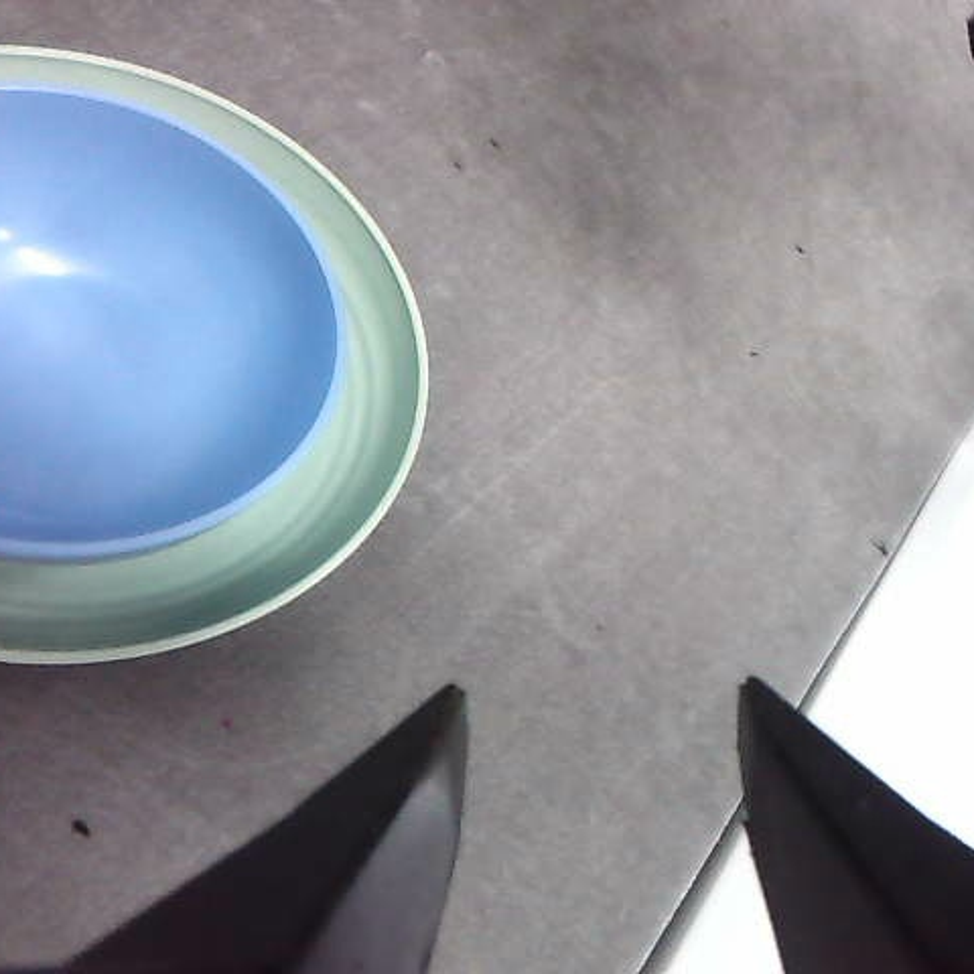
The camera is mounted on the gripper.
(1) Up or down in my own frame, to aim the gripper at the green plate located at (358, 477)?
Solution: The gripper should go down.
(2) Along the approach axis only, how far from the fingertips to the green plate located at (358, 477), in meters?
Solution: 0.161 m or so.
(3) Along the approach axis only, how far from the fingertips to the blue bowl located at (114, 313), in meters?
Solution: 0.185 m or so.
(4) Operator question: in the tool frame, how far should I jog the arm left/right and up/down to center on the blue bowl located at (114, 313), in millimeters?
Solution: Go 154 mm to the left and 21 mm up.
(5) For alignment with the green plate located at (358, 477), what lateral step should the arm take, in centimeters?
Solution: 7.7 cm to the left, approximately.
